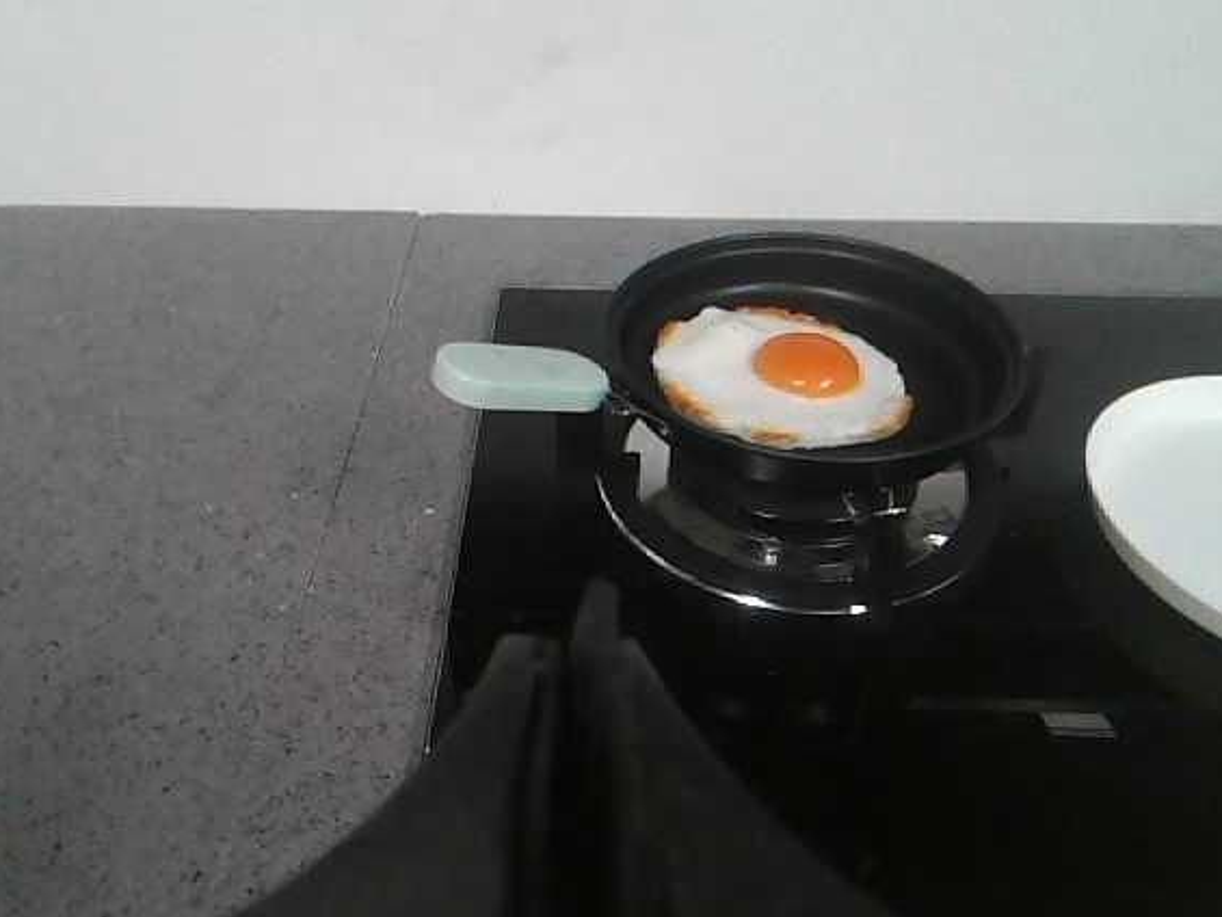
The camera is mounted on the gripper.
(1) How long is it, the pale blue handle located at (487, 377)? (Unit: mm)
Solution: close to 63 millimeters
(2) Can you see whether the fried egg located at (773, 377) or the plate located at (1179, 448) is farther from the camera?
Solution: It's the plate.
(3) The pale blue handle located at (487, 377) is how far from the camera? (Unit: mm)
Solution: Somewhere near 350 millimeters.
